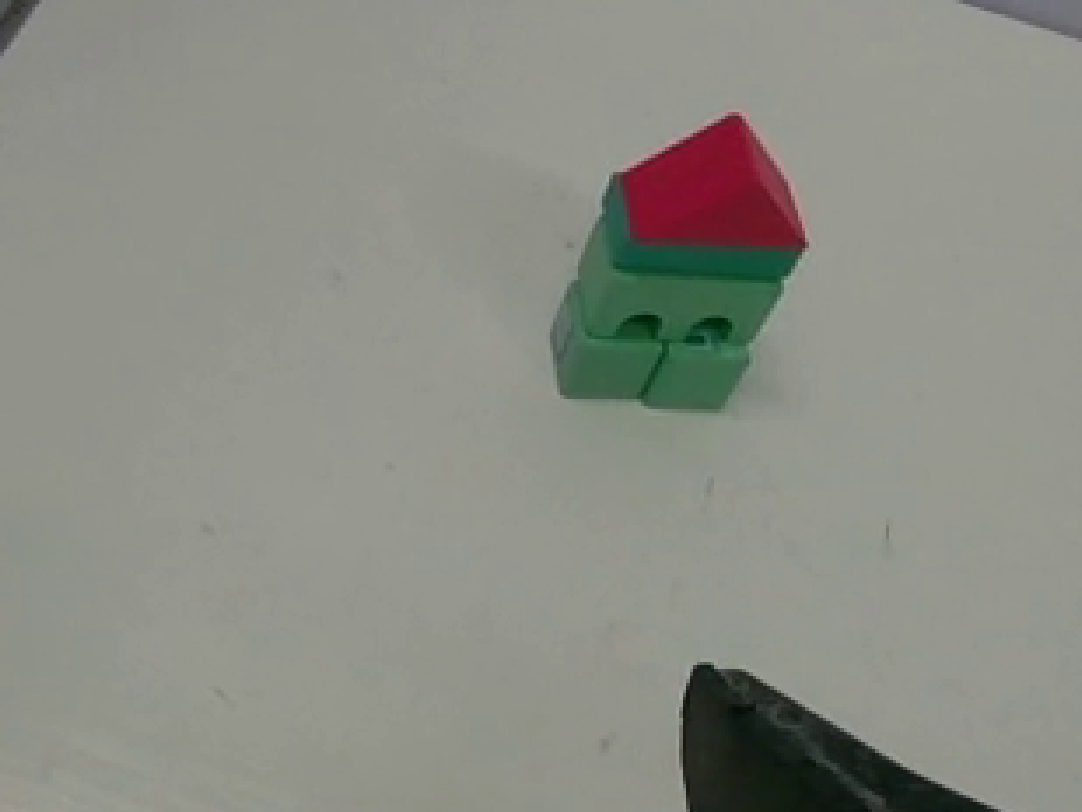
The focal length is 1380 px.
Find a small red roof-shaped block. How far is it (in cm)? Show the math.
Location: (712, 194)
Edge pixels: (621, 183), (786, 183)
Apparent span = 786 - 621 = 165 px
True span ≈ 5.0 cm
Distance from the camera = focal length · true span / apparent span = 1380 · 5.0 / 165 = 41.8 cm
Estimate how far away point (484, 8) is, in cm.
58.4
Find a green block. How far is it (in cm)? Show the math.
Location: (604, 369)
Edge pixels: (554, 333), (648, 380)
Apparent span = √((648 - 554)² + (380 - 333)²) = 105 px
True span ≈ 3.6 cm
Distance from the camera = focal length · true span / apparent span = 1380 · 3.6 / 105 = 47.3 cm
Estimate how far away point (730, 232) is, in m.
0.424
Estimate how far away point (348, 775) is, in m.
0.401
